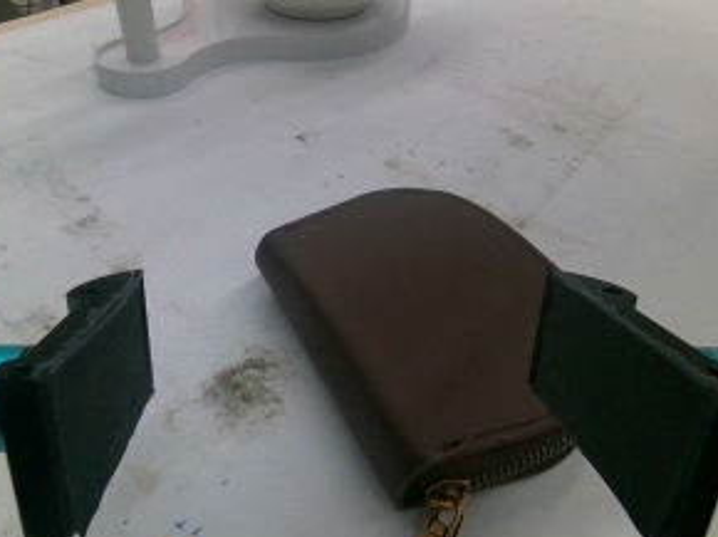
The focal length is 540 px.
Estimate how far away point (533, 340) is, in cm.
16.1
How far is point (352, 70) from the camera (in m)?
0.346
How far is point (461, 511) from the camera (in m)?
0.133
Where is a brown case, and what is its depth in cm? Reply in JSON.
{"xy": [404, 278], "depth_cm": 17.6}
